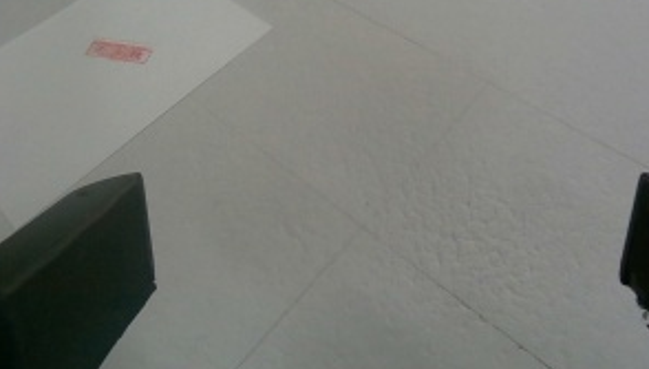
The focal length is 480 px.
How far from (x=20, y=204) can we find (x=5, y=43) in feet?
0.35

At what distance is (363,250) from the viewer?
183 millimetres

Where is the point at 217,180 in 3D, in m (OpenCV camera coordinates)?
(-0.045, -0.002, 0.205)

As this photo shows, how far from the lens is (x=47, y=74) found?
243 mm

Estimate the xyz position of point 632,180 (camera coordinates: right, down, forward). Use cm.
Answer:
(12.3, -0.2, 18.6)

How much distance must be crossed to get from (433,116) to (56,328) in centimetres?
17.4

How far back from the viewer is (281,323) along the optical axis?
0.17 m

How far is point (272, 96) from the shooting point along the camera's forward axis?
0.22 metres

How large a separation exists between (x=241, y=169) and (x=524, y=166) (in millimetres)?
118

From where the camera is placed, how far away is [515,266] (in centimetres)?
17.4

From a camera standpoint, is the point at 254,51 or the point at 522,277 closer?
the point at 522,277

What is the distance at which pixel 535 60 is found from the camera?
219 mm

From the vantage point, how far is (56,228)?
0.236ft

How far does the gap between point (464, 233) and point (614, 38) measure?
129 mm

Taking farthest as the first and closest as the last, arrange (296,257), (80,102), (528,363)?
(80,102) → (296,257) → (528,363)

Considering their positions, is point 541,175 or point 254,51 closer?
point 541,175

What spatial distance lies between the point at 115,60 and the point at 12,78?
53 mm

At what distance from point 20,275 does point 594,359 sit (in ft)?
0.54

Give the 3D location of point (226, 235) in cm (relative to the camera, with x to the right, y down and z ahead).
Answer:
(-3.8, 2.0, 19.2)

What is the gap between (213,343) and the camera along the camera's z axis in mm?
173

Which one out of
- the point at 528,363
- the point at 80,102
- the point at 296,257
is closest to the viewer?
the point at 528,363

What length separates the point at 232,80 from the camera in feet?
0.76
